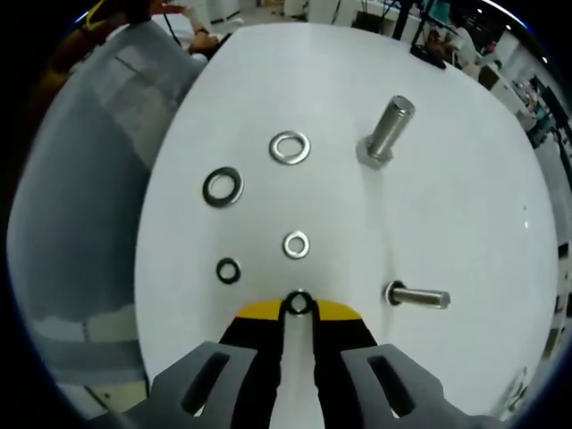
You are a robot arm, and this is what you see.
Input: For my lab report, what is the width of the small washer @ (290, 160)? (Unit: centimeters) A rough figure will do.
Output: 3
